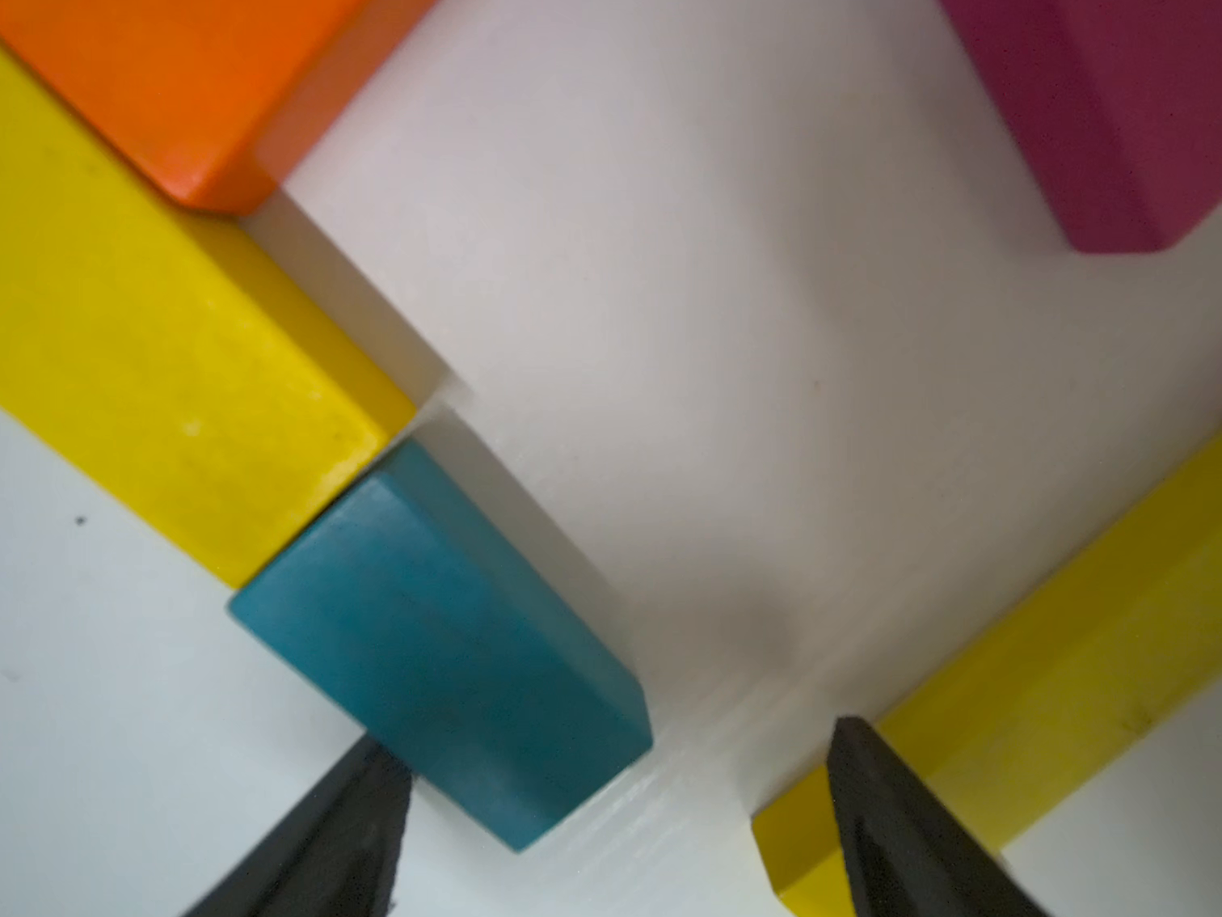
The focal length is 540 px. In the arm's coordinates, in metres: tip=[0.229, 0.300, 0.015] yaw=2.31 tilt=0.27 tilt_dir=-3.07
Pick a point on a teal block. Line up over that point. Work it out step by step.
Teal block: pixel (437, 641)
Spot straight below the gripper: (612, 761)
Offset right in the picture ~ -0.027 m
Offset up in the picture ~ 0.028 m
Picture right, in the arm's axes = (cos(yaw), sin(yaw)) = (cos(2.31), sin(2.31)) = (-0.674, 0.739)
Picture up, in the arm's axes = (-sin(yaw), cos(yaw)) = (-0.739, -0.674)
Move = offset right * picture right + offset up * picture up = -0.027 * (-0.674, 0.739) + 0.028 * (-0.739, -0.674) = (-0.002, -0.039) m
Target = tip + move = (0.229, 0.300) + (-0.002, -0.039) = (0.227, 0.261) m
Length of the move = sqrt((-0.002)**2 + (-0.039)**2) = 0.039 m
Lined up before the move (within 0.02 m)? 0.039 >= 0.02, so no
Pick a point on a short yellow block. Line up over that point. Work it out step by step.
Short yellow block: pixel (102, 305)
Spot straight below the gripper: (612, 761)
Offset right in the picture ~ -0.061 m
Offset up in the picture ~ 0.072 m
Picture right, in the arm's axes = (cos(yaw), sin(yaw)) = (cos(2.31), sin(2.31)) = (-0.674, 0.739)
Picture up, in the arm's axes = (-sin(yaw), cos(yaw)) = (-0.739, -0.674)
Move = offset right * picture right + offset up * picture up = -0.061 * (-0.674, 0.739) + 0.072 * (-0.739, -0.674) = (-0.012, -0.094) m
Target = tip + move = (0.229, 0.300) + (-0.012, -0.094) = (0.217, 0.206) m
Length of the move = sqrt((-0.012)**2 + (-0.094)**2) = 0.095 m
Lined up before the move (within 0.02 m)? 0.095 >= 0.02, so no
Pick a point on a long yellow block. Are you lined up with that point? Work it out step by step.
Long yellow block: pixel (1092, 641)
Spot straight below the gripper: (612, 761)
Offset right in the picture ~ 0.086 m
Offset up in the picture ~ 0.019 m
Picture right, in the arm's axes = (cos(yaw), sin(yaw)) = (cos(2.31), sin(2.31)) = (-0.674, 0.739)
Picture up, in the arm's axes = (-sin(yaw), cos(yaw)) = (-0.739, -0.674)
Move = offset right * picture right + offset up * picture up = 0.086 * (-0.674, 0.739) + 0.019 * (-0.739, -0.674) = (-0.072, 0.051) m
Target = tip + move = (0.229, 0.300) + (-0.072, 0.051) = (0.157, 0.351) m
Length of the move = sqrt((-0.072)**2 + 0.051**2) = 0.088 m
Lined up (within 0.02 m)? 0.088 >= 0.02, so no
